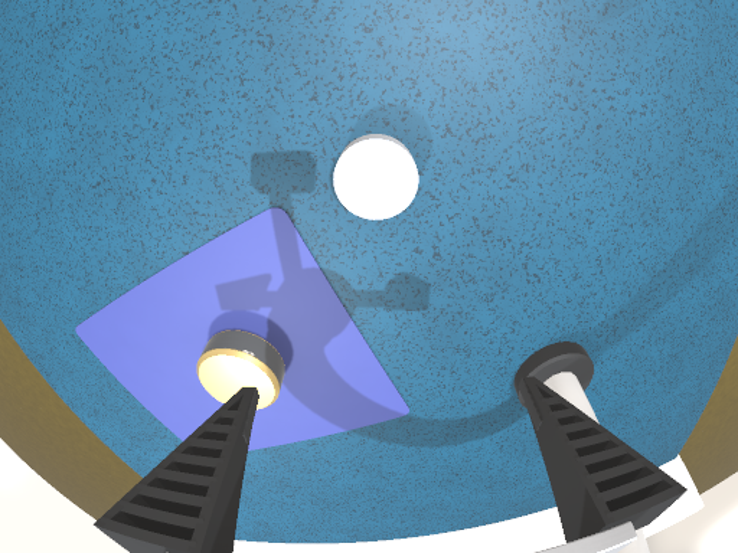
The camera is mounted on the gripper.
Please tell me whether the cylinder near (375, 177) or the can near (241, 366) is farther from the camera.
The can.
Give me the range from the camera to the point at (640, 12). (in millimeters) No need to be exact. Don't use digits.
One hundred seventy-two millimetres.
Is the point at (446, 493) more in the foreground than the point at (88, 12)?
No.
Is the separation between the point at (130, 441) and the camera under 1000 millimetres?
Yes.
